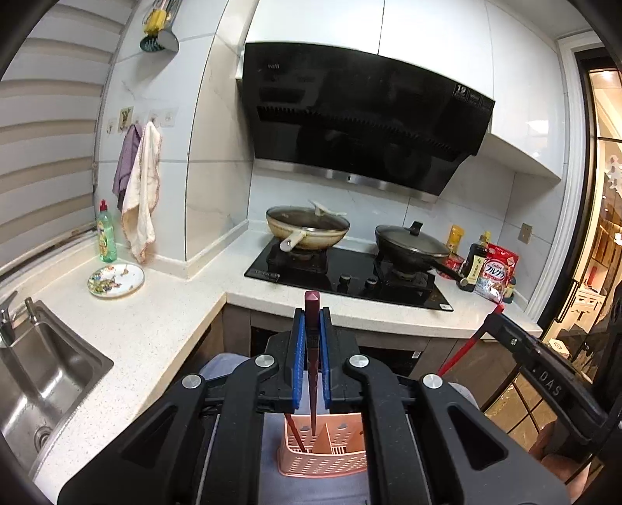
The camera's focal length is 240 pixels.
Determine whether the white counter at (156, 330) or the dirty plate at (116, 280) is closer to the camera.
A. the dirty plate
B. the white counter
B
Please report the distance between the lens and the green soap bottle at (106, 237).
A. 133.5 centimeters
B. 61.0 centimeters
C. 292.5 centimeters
B
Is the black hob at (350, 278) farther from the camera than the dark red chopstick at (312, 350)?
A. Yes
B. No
A
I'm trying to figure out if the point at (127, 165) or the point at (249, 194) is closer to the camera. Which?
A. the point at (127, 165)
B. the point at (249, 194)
A
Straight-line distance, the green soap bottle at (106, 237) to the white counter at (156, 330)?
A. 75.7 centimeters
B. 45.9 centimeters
B
